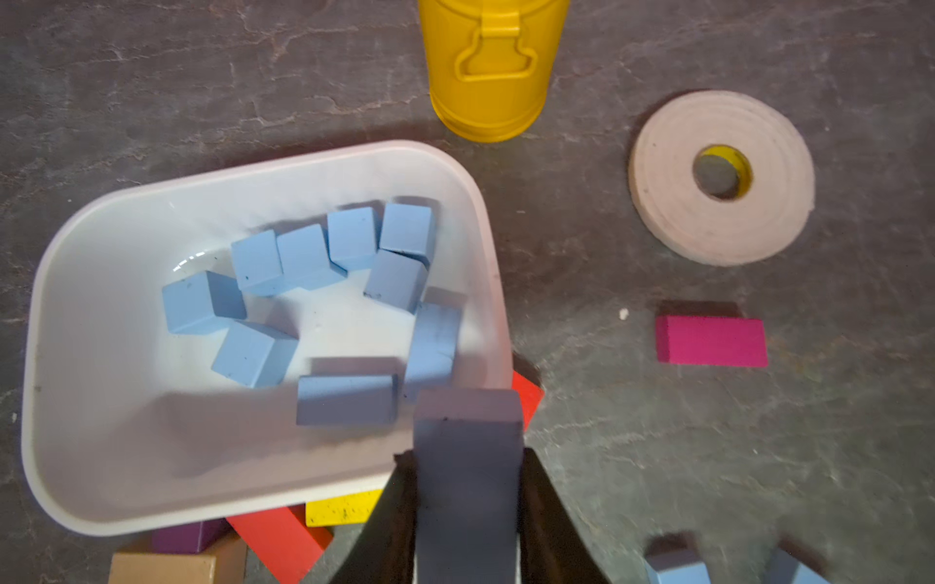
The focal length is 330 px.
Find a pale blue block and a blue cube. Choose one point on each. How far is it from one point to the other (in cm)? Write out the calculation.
Pale blue block: pixel (339, 400), depth ≈ 20.5 cm
Blue cube: pixel (397, 278), depth ≈ 20.2 cm
Gap across the image ≈ 8.0 cm
Depth gap = 20.5 − 20.2 = 0.3 cm
Distance = √(gap across the image² + depth gap²) = √(8.0² + 0.3²) = 8.0 cm
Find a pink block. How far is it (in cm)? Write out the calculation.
Position in the image: (693, 339)
Opposite edges: (711, 364), (713, 317)
Span in pixels = √((713 − 711)² + (364 − 317)²) = 47 px
Real span ≈ 2.8 cm
Depth = focal length × real span / span in pixels = 330 × 2.8 / 47 = 19.7 cm
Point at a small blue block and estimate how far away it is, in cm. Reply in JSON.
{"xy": [258, 349], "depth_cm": 19.6}
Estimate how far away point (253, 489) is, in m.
0.160
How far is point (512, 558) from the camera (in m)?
0.084
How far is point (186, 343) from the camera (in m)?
0.228
